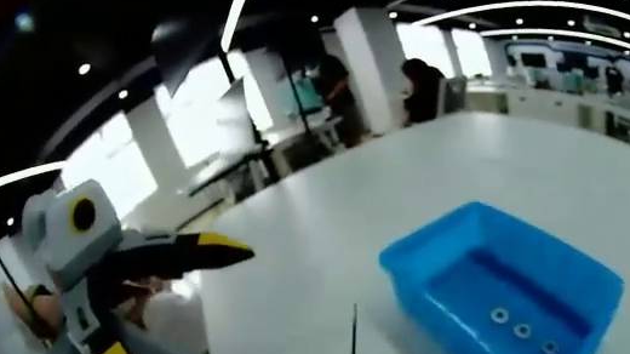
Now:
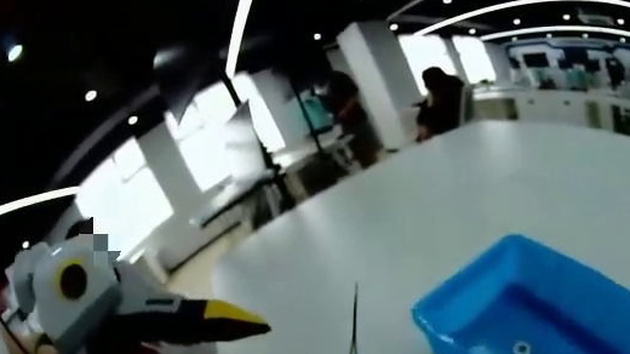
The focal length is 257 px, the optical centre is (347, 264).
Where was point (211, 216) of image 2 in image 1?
[197, 187]
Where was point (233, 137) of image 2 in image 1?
[224, 113]
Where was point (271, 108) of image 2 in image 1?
[262, 87]
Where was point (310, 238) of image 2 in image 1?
[294, 207]
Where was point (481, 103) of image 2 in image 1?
[473, 96]
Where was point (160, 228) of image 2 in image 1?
[143, 203]
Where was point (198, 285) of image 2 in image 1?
hidden
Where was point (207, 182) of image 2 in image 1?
[192, 159]
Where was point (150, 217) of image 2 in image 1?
[134, 192]
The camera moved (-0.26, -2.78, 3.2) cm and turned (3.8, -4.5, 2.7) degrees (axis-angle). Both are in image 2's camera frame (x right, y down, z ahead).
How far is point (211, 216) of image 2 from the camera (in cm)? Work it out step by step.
Same point in image 1: (197, 187)
Lens distortion: too large to triangulate
Depth ≈ 61.7 cm
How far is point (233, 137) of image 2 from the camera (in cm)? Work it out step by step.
Same point in image 1: (224, 113)
Lens distortion: too large to triangulate
Depth ≈ 75.7 cm
